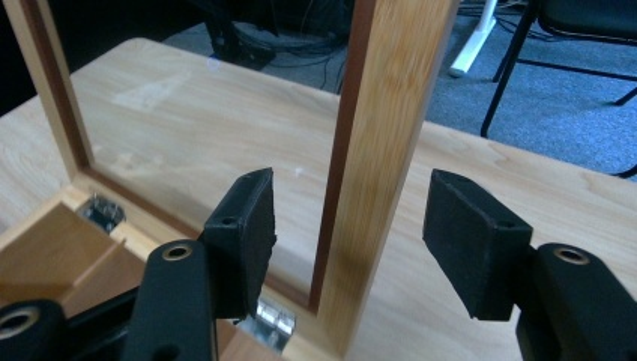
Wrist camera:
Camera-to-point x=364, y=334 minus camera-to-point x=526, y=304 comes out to 158 mm.
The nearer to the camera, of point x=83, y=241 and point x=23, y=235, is point x=23, y=235.
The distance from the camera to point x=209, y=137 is 363 mm.
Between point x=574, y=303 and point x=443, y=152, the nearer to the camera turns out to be point x=574, y=303.
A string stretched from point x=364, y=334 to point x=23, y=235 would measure 238 mm.
